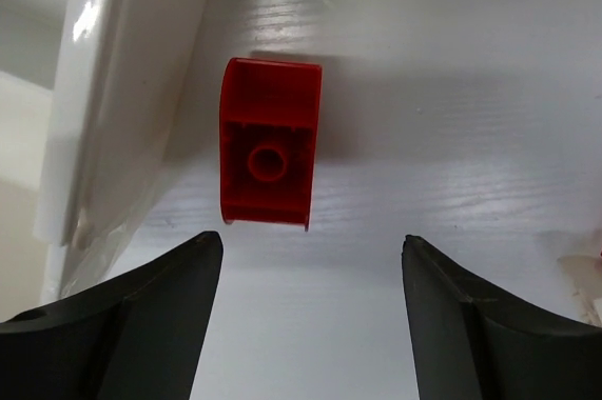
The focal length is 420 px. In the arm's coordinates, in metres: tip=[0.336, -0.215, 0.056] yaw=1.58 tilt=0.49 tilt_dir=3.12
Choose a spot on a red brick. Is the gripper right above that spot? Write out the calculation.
Red brick: pixel (268, 157)
Where the gripper would land: (308, 198)
Error right in the picture ≈ -0.013 m
Error up in the picture ≈ 0.030 m
Picture right, in the arm's axes = (cos(yaw), sin(yaw)) = (cos(1.58), sin(1.58)) = (-0.009, 1.000)
Picture up, in the arm's axes = (-sin(yaw), cos(yaw)) = (-1.000, -0.009)
Move = error right × picture right + error up × picture up = -0.013 × (-0.009, 1.000) + 0.030 × (-1.000, -0.009) = (-0.030, -0.013) m
Goal = tip + move = (0.336, -0.215) + (-0.030, -0.013) = (0.306, -0.228) m
Length of the move = √((-0.030)² + (-0.013)²) = 0.033 m
Lined up (within 0.02 m)? 0.033 ≥ 0.02, so no
